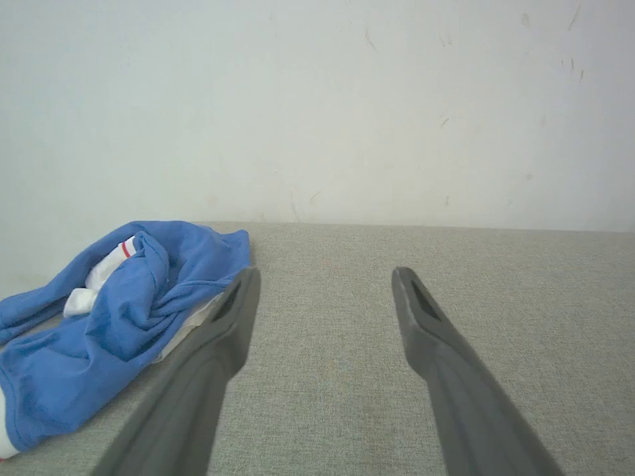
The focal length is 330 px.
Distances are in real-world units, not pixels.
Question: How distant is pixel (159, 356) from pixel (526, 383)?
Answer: 27.7 cm.

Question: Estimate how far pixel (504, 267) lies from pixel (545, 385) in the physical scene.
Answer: 15.2 cm.

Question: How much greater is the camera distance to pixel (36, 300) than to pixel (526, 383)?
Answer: 8.3 cm.

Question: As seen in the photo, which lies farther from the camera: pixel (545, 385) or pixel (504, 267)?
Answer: Pixel (504, 267).

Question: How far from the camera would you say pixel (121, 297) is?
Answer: 25.4 cm.

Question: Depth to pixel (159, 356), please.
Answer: 26.4 cm.

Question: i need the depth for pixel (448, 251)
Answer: 38.6 cm.

